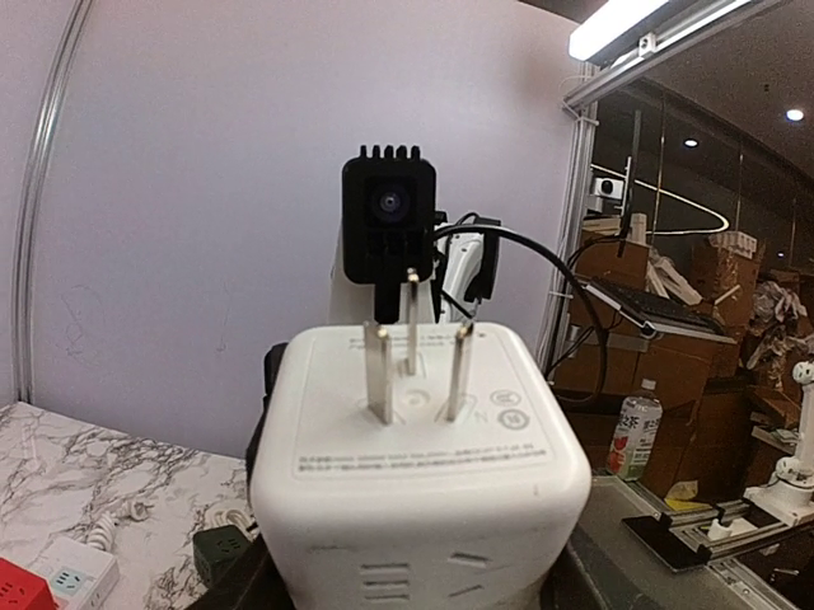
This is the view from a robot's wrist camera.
jaw tip to the long white power strip distance	43 cm
three-part end effector move to the white charger seen at 427,489	Right by 0 cm, then up by 4 cm, then back by 2 cm
